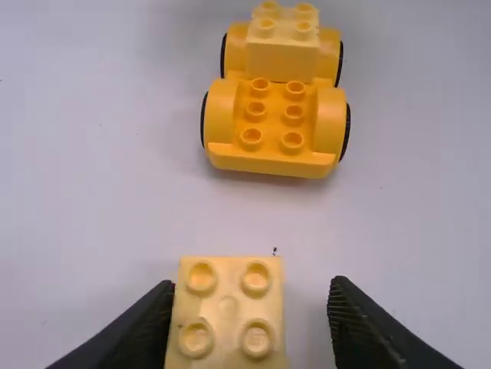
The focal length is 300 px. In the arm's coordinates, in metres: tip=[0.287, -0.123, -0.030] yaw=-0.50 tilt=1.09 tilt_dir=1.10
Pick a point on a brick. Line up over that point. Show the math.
Brick: pixel (227, 315)
Spot straight below the gripper: (253, 296)
Error right in the image ≈ -0.006 m
Error up in the image ≈ -0.008 m
Image right, in the arm's axes = (cos(yaw), sin(yaw)) = (cos(-0.50), sin(-0.50)) = (0.878, -0.479)
Image up, in the arm's axes = (-sin(yaw), cos(yaw)) = (0.479, 0.878)
Move = error right × image right + error up × image up = -0.006 × (0.878, -0.479) + (-0.008) × (0.479, 0.878) = (-0.009, -0.004) m
Target = tip + move = (0.287, -0.123) + (-0.009, -0.004) = (0.278, -0.127) m
Distance to move = √((-0.009)² + (-0.004)²) = 0.010 m
Lined up before moving (within 0.02 m)? 0.010 < 0.02, so yes
